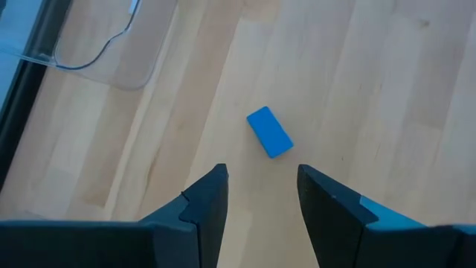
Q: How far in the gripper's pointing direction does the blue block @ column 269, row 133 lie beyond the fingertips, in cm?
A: 18.5 cm from the fingertips.
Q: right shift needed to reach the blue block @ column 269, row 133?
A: Yes.
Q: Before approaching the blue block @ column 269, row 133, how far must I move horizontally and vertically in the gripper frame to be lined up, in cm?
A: It's 2.6 cm right and 4.3 cm down.
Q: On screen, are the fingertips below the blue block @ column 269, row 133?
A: Yes.
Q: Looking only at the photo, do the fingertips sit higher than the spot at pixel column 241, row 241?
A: Yes.
